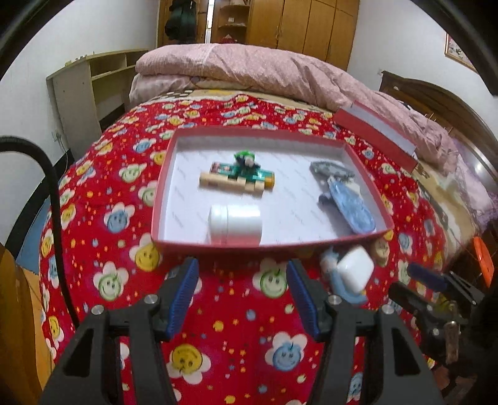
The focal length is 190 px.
the blue tape dispenser at [351, 206] observed depth ... 19.9 cm
the white jar at [235, 223] grip opening ... 4.4 cm
the grey plate at [331, 170]/the pink quilt at [249, 71] closer to camera ... the grey plate
the wooden strip at [224, 181] vs the red tray at [270, 245] closest ... the red tray
sensor-to-white earbud case at [354, 269] distance ... 15.7 cm
